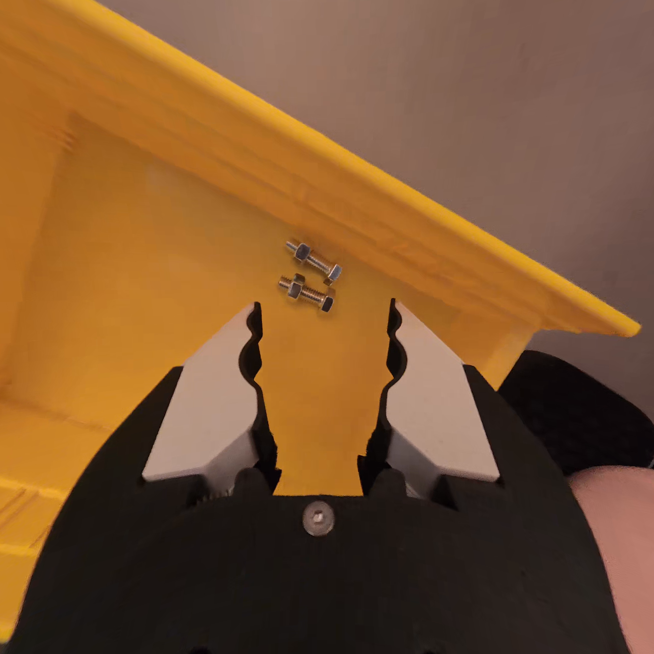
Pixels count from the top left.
- From the camera's point of view, is the point at (60,272) more than 40 centimeters away? Return a boolean.
- False
- From the camera's point of view, is the point at (437,237) more than 20 centimeters away? Return a boolean.
- False
- From the camera's point of view, is the point at (48,283) more than 10 centimeters away? Return a boolean.
- True
- From the camera's point of view, is the point at (487,53) more than 38 centimeters away? Return a boolean.
- False
- From the camera's point of view, is the point at (412,266) more than 9.7 centimeters away? Return a boolean.
- True
- From the camera's point of view, is the point at (207,132) more than 7 centimeters away? Return a boolean.
- True
- Depth estimate for the point at (437,422), please. Use cm.
- About 7.2 centimeters.
